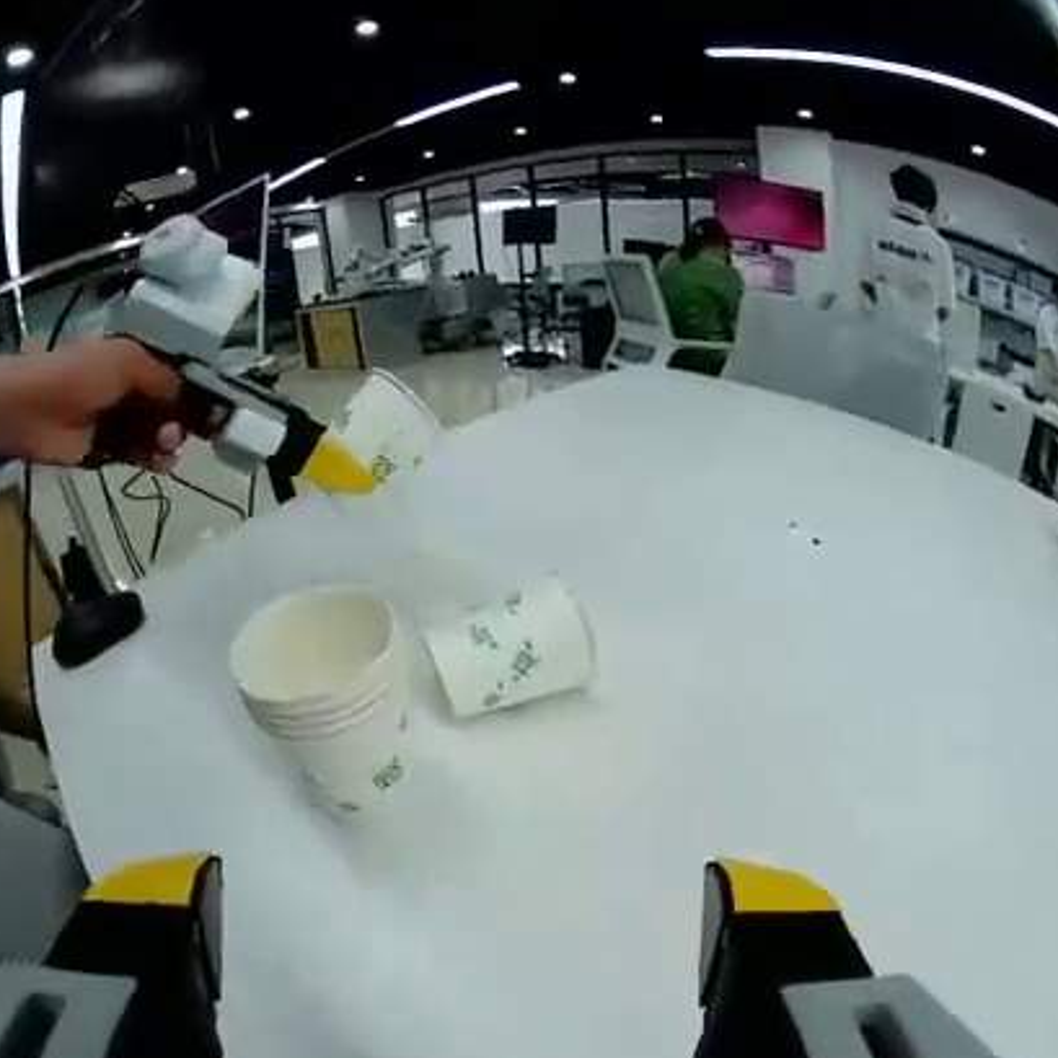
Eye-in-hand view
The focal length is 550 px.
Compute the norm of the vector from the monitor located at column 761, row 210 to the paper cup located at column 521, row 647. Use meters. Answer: 2.860m
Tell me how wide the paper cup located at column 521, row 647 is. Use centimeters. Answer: 5.7cm
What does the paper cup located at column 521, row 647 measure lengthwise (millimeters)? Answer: 84mm
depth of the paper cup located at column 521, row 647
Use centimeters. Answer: 28.5cm
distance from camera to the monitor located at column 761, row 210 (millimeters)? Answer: 1831mm
